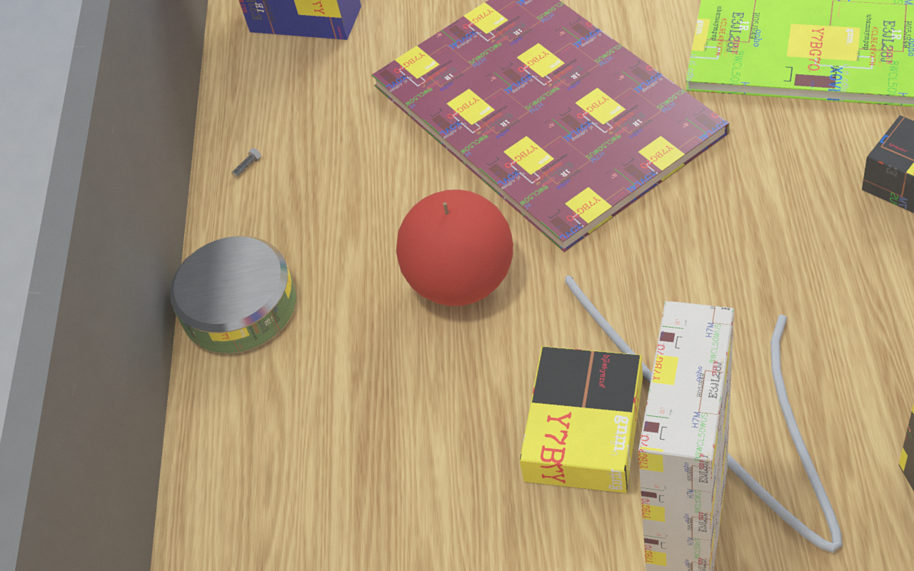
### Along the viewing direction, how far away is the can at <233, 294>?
Maybe 37 inches.

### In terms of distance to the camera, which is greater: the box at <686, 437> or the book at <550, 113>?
The book sits farther back.

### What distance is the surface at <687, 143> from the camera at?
Close to 39 inches.

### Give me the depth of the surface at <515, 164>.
Roughly 40 inches from the viewpoint.

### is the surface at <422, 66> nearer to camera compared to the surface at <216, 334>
No

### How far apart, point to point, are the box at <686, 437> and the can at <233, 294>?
Roughly 15 inches.

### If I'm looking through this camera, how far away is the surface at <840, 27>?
Roughly 41 inches from the viewpoint.

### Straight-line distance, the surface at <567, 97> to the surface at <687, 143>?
They're about 4 inches apart.

